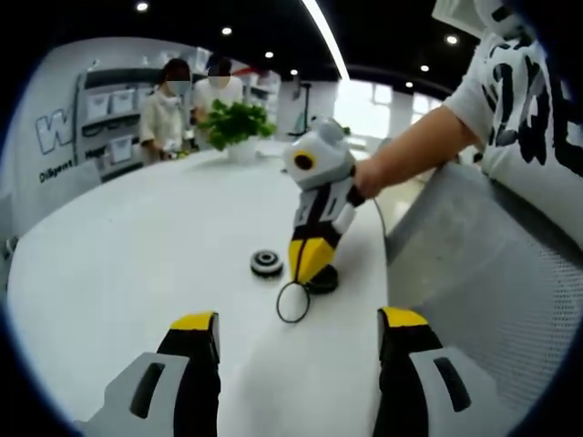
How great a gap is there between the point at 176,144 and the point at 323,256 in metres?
1.301

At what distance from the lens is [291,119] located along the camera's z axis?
431.1cm

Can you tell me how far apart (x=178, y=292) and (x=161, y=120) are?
4.199 ft

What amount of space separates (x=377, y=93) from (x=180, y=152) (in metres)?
4.637

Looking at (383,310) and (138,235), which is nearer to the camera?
(383,310)

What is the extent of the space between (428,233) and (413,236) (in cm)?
4.2

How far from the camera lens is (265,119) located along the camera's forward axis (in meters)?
0.771

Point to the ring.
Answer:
(293,303)

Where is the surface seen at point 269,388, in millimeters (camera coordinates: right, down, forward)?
(-22, 138, 118)

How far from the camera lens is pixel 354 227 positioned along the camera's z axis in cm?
37.5

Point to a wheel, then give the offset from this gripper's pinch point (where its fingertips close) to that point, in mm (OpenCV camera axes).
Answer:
(266, 262), offset (-40, -10, 122)

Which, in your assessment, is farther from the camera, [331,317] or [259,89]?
[259,89]

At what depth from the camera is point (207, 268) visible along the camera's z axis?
0.244 m

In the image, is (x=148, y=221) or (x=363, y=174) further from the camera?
(x=148, y=221)

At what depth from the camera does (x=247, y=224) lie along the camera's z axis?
1.169 ft

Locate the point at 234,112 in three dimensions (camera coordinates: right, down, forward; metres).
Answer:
(-0.264, -0.486, 0.713)

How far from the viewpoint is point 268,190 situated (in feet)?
1.728

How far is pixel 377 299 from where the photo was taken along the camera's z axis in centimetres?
21.3

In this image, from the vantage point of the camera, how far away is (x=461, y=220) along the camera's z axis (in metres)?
0.182
